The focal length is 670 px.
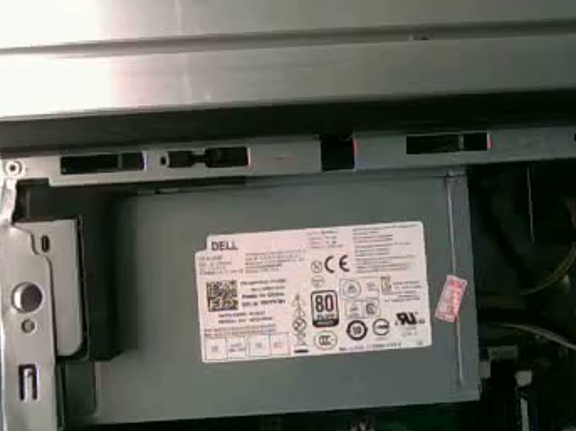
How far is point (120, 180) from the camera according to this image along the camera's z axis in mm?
213

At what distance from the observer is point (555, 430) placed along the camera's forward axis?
13.93 inches

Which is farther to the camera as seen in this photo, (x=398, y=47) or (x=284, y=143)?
(x=398, y=47)

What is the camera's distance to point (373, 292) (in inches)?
8.76

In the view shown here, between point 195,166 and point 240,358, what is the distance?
65 millimetres

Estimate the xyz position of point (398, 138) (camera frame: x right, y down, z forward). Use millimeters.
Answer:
(36, -25, 214)

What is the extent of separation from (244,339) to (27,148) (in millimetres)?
93

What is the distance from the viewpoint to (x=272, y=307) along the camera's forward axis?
222 mm

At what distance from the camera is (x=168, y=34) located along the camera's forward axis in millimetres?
381

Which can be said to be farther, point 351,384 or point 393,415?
point 393,415

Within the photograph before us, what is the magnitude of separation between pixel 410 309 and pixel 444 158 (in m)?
0.05

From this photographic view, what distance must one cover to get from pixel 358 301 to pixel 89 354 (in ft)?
0.29

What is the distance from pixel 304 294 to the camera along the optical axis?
0.22 m

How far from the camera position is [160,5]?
1.252 feet

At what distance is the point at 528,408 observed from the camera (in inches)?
13.31

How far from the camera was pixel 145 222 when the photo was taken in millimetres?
222

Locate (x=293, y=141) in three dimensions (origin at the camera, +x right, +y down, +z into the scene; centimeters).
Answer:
(0.2, -2.4, 21.3)

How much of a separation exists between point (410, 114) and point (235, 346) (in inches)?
3.74

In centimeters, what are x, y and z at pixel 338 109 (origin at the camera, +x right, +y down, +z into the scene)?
(1.6, -3.4, 21.1)

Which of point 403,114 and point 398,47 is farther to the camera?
point 398,47

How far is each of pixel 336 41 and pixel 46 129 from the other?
21.4 cm
